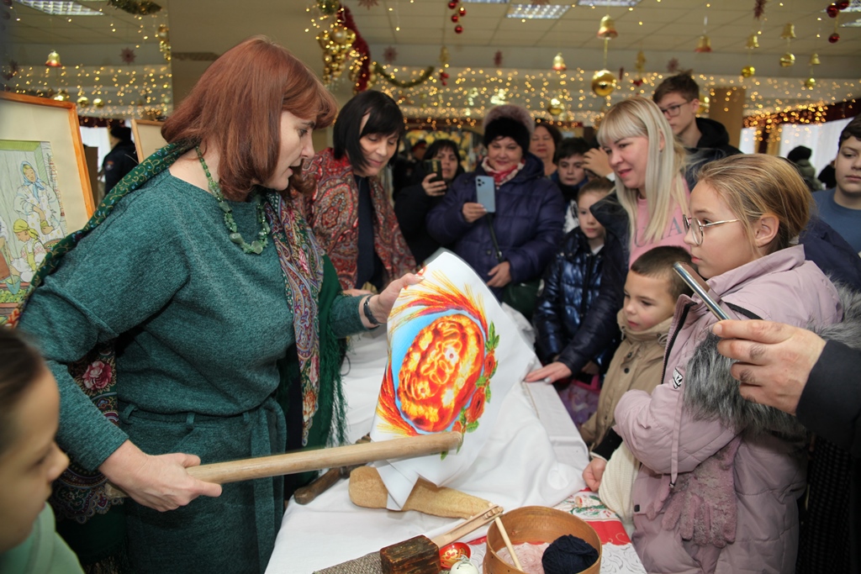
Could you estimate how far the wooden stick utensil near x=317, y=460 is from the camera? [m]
1.19

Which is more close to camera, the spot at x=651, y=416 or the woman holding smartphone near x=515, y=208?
spot at x=651, y=416

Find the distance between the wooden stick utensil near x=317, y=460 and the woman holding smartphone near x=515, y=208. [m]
1.69

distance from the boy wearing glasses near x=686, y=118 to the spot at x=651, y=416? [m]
1.47

